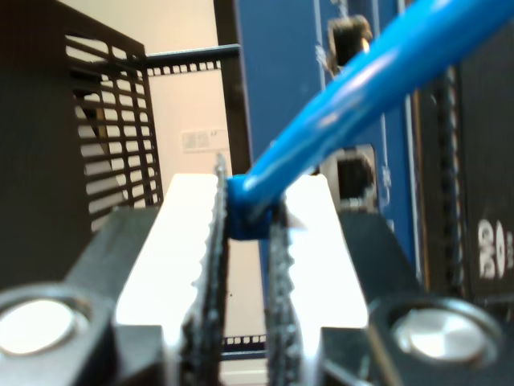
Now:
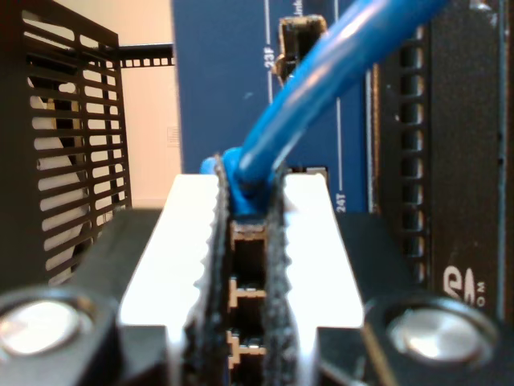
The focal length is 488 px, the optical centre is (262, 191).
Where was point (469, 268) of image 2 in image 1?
[498, 221]
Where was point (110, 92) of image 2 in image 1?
[139, 100]
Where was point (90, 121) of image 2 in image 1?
[125, 128]
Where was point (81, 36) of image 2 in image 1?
[113, 48]
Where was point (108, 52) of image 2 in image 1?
[137, 62]
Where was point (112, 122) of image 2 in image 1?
[143, 129]
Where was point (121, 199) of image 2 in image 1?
[155, 202]
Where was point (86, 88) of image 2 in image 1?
[120, 96]
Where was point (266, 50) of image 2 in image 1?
[317, 47]
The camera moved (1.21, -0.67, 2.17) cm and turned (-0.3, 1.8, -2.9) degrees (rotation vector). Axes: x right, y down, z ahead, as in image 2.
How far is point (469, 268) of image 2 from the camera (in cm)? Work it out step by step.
Same point in image 1: (498, 221)
Lens distortion: small
Without the rotation = (498, 221) rotated by (0.3, -1.8, 2.9) degrees = (478, 229)
Parallax in y = 229 − 268 = -39 px
Pixels from centre = 229 − 191 = 38 px
Depth = (focal length × move down − pixels from centre × move ahead) / parallax = (488 × (-0.67) − 38 × 2.17) / (-39) = (-326.96 − 82.46) / (-39) = -409.42 / (-39) = 10.5 cm
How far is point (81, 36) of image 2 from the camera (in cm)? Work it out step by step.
Same point in image 1: (113, 48)
Lens distortion: small
Without the rotation = (113, 48) rotated by (0.3, -1.8, 2.9) degrees = (103, 36)
Parallax in x = 103 − 81 = 22 px
Pixels from centre = 103 − 262 = -159 px
Depth = (focal length × move right − pixels from centre × move ahead) / parallax = (488 × 1.21 − (-159) × 2.17) / 22 = (590.48 − (-345.03)) / 22 = 935.51 / 22 = 42.5 cm
